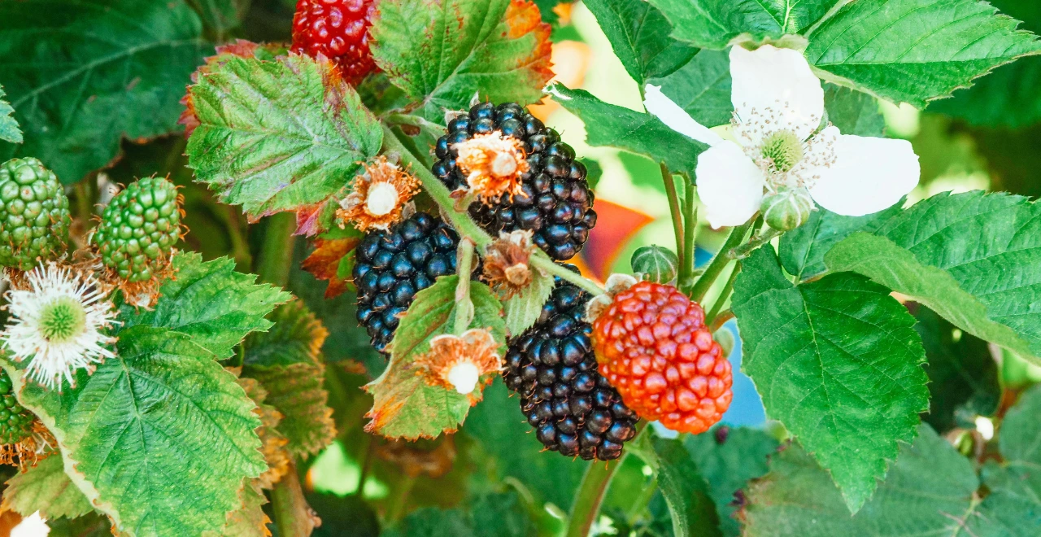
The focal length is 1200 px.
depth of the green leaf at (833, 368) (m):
0.19
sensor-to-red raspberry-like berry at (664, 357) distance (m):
0.17
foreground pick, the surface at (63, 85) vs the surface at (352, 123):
surface at (352, 123)
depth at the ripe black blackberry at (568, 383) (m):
0.18
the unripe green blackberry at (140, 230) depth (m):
0.17
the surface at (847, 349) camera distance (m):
0.19
